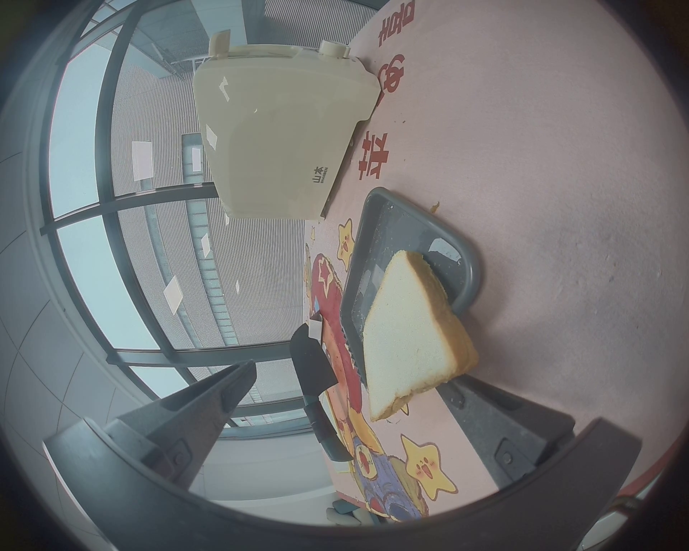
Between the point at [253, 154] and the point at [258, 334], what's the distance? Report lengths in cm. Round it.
around 173 centimeters
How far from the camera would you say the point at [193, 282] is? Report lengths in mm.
around 1123 millimeters
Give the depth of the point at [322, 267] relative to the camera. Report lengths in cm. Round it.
around 35 centimeters
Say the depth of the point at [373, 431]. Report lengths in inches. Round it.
around 7 inches
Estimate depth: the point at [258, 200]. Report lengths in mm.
around 227 millimeters
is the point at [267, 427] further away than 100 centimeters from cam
yep
